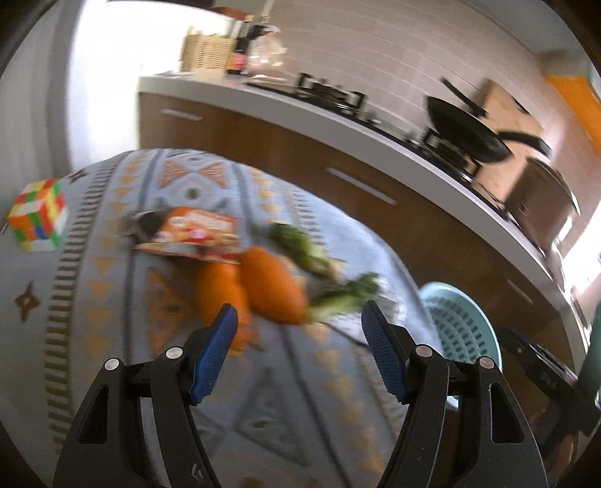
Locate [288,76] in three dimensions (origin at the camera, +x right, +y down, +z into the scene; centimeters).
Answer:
(-5.5, -75.0, 80.4)

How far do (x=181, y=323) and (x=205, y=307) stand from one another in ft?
0.09

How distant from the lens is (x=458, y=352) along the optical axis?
40.9 centimetres

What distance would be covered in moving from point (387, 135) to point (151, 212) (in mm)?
439

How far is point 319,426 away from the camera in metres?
0.14

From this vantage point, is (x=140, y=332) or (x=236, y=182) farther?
(x=236, y=182)

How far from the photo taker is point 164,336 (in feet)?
0.48

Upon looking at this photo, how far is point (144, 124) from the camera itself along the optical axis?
51.4 cm

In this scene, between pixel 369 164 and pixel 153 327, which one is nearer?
pixel 153 327

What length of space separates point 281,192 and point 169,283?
19.5 cm

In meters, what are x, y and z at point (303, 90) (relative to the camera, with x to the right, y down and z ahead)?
(0.007, -0.459, 0.558)

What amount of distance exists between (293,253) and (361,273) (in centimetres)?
8.7

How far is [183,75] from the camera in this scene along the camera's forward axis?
0.45 m

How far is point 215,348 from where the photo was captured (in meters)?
0.08

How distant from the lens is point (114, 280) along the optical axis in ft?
0.50

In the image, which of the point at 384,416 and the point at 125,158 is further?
the point at 125,158

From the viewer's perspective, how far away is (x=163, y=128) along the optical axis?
1.646 ft

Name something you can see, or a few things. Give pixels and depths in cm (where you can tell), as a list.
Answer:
- colour cube [38,214]
- orange snack wrapper [195,233]: 20.5 cm
- patterned tablecloth [112,338]: 12.4 cm
